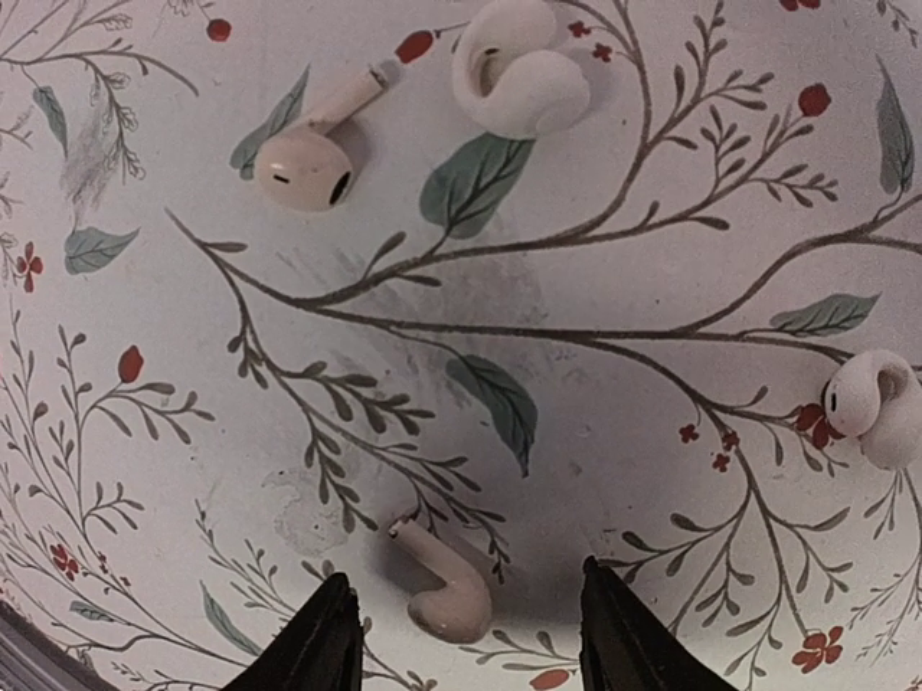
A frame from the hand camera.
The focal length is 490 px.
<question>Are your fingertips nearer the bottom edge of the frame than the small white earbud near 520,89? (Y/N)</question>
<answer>Y.</answer>
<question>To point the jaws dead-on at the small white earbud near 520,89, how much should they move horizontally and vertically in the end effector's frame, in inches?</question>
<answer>0.3 inches to the right; 3.7 inches up.</answer>
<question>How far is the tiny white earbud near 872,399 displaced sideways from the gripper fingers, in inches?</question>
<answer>3.1 inches to the right.</answer>
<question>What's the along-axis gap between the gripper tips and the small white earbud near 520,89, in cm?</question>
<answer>2.1 centimetres.</answer>
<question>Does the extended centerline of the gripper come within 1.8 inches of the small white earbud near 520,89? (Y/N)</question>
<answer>N.</answer>
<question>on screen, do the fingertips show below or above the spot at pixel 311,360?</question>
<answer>Below.</answer>
